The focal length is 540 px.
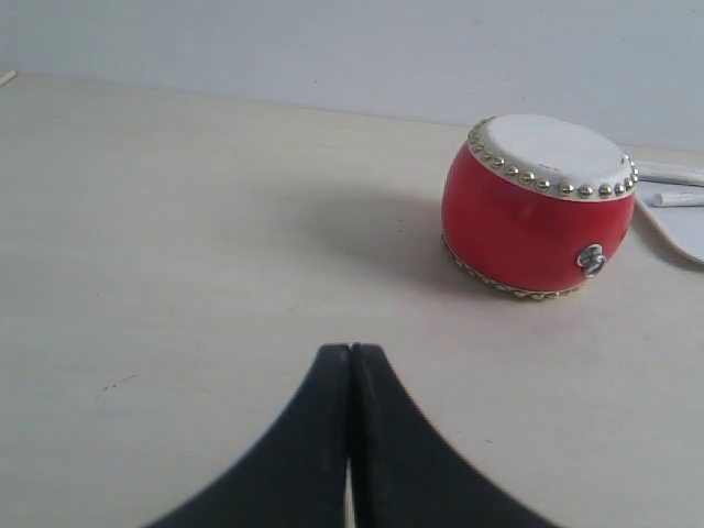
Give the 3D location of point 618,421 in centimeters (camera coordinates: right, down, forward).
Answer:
(16.2, 11.0, 33.0)

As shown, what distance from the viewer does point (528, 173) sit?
35.3 centimetres

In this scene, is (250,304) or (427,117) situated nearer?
(250,304)

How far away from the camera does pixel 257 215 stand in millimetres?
463

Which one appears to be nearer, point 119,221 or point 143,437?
point 143,437

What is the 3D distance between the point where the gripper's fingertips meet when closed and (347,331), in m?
0.25

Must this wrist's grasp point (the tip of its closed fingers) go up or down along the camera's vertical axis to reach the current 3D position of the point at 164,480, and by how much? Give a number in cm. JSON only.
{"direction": "down", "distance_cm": 8.7}

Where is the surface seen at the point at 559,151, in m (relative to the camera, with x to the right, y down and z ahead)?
(0.144, -0.061, 0.375)

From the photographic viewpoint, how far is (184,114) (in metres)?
0.60

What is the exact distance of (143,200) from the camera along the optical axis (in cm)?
46.1

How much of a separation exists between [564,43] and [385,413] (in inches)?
23.67

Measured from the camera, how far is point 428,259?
440 mm

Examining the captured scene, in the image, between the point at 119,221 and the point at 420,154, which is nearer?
the point at 119,221

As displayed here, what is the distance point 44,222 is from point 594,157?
40.9 cm

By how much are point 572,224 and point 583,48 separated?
32.3 cm

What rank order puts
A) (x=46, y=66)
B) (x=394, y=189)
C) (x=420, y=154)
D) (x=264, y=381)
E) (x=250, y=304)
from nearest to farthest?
(x=264, y=381) → (x=250, y=304) → (x=394, y=189) → (x=420, y=154) → (x=46, y=66)

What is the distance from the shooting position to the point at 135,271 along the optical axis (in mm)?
389

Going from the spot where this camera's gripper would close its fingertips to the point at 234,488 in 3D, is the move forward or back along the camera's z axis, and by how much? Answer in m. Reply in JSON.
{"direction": "back", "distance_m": 0.054}

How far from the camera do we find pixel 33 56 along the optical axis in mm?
637

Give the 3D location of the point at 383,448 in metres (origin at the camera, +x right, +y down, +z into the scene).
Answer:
(0.005, 0.030, 0.077)

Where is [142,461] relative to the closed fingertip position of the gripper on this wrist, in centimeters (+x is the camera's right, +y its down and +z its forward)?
(-10.6, 8.0, 15.6)

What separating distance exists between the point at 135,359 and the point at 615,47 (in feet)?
1.85

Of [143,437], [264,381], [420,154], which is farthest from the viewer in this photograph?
[420,154]

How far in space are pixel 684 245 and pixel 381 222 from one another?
27.4 centimetres

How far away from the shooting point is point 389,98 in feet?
2.11

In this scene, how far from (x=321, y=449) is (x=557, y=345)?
13.27 inches

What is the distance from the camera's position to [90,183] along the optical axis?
474 mm
